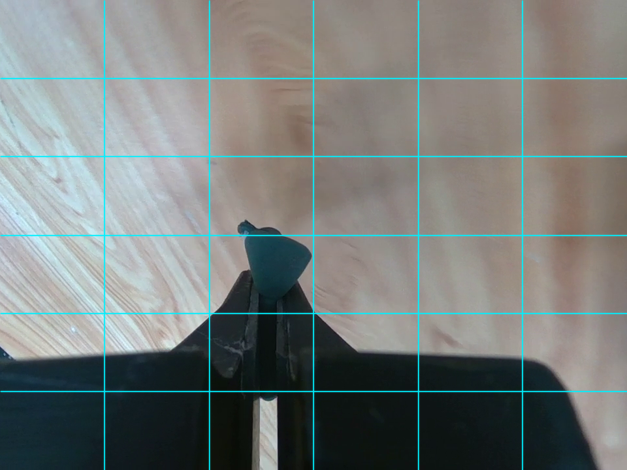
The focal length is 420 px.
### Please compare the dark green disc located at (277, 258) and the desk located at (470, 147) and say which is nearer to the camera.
the dark green disc

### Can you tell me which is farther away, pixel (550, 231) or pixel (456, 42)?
pixel (550, 231)

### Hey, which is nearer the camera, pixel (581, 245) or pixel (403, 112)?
pixel (403, 112)

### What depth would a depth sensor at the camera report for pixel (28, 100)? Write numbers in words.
five inches

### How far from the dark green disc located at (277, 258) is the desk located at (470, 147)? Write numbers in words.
four inches

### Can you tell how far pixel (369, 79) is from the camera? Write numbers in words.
six inches

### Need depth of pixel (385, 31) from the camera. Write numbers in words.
six inches

